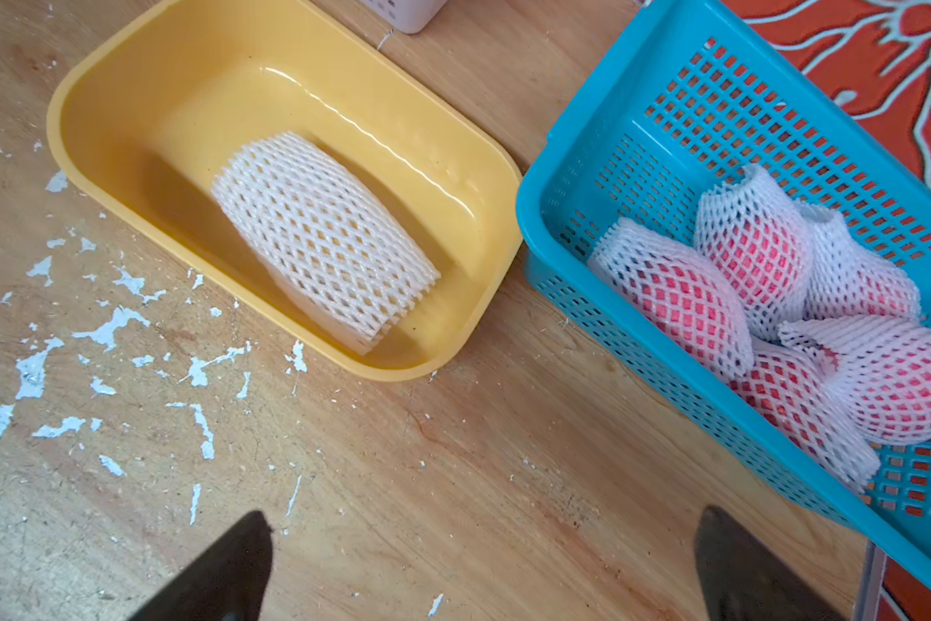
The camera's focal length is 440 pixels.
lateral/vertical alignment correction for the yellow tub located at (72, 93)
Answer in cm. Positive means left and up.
[+21.4, +6.6]
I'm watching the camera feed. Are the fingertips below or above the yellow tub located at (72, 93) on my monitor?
below
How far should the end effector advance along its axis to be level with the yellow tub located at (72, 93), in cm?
17.7
